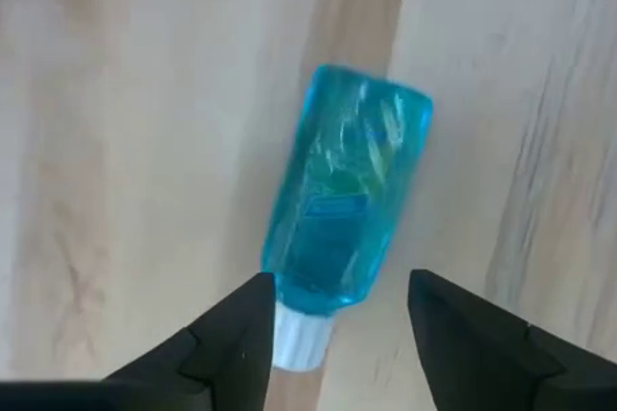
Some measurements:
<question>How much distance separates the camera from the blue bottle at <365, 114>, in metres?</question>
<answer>0.124 m or so.</answer>
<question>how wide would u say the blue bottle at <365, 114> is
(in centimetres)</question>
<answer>Probably around 3.6 cm.</answer>
